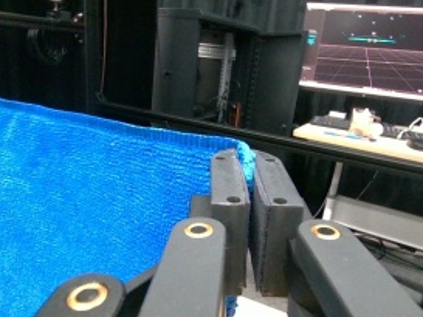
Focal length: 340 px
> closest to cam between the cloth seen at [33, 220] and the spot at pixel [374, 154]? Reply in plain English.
Of the cloth seen at [33, 220] and the spot at pixel [374, 154], the camera is closer to the cloth seen at [33, 220].
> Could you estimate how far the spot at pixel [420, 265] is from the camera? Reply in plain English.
The z-distance from the camera to the spot at pixel [420, 265] is 1.74 metres.
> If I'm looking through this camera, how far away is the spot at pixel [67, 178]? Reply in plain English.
The z-distance from the camera to the spot at pixel [67, 178] is 0.18 metres.
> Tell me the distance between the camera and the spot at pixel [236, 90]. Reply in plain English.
The distance between the lens and the spot at pixel [236, 90] is 2.05 metres.
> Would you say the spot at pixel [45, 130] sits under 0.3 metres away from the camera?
Yes.
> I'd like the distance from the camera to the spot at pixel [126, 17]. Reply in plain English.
The spot at pixel [126, 17] appears at a camera distance of 1.42 metres.
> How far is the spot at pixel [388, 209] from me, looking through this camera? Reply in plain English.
From the viewpoint of this photo, the spot at pixel [388, 209] is 1.51 metres away.
